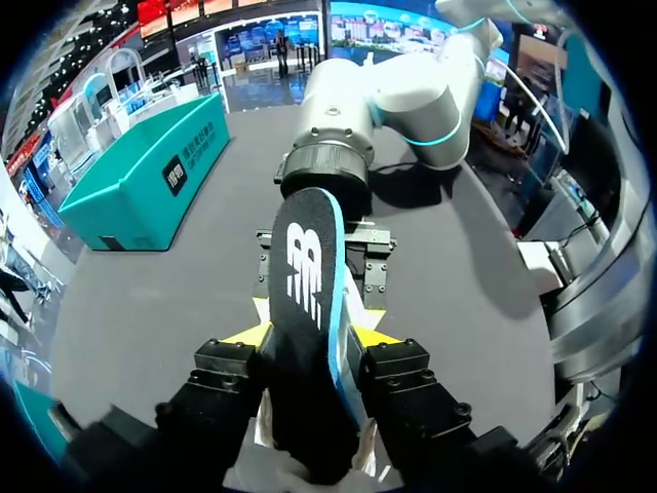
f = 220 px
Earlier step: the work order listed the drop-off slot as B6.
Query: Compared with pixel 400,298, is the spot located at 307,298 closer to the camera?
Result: Yes.
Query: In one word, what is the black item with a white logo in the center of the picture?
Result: Insole
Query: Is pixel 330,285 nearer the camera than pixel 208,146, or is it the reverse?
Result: pixel 330,285
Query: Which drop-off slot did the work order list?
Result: Slot B6
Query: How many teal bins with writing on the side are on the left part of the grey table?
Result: One
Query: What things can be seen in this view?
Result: A black insole with a white logo, a gripper with yellow tips, a teal bin, a white robot arm, a grey table and some screens in the background.
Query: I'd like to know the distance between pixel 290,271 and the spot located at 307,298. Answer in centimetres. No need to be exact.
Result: 2
